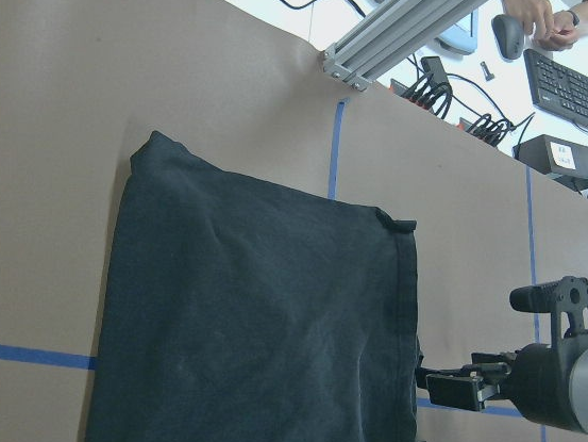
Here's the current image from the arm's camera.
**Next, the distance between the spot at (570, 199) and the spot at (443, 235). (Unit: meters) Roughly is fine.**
0.38 meters

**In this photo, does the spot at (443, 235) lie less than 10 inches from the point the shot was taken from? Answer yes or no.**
no

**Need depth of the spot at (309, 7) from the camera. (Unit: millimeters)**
798 millimeters

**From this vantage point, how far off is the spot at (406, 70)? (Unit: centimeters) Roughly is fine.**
88 centimeters

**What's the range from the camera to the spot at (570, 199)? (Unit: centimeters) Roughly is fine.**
89 centimeters

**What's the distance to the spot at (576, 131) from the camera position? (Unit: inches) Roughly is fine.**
47 inches

